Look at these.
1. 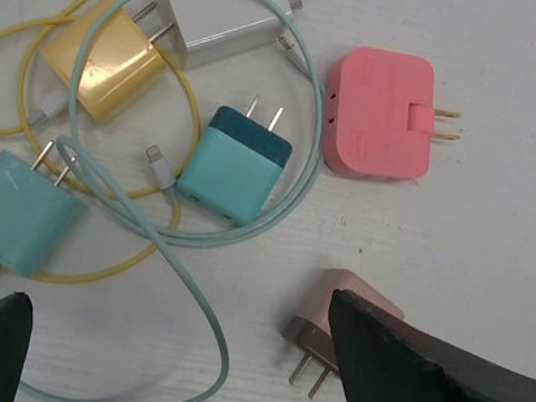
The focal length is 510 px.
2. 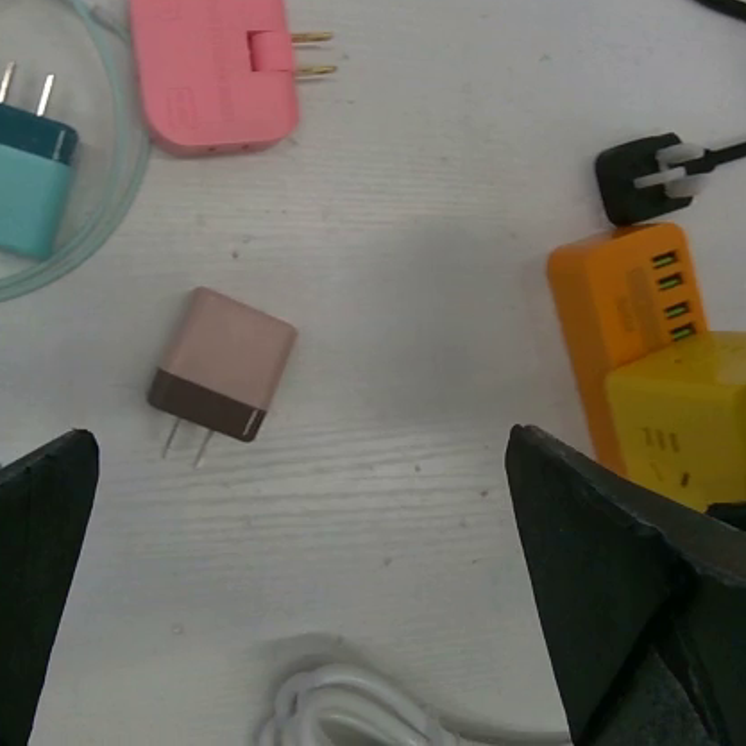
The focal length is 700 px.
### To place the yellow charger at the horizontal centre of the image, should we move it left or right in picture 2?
left

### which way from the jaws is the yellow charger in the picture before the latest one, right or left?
left

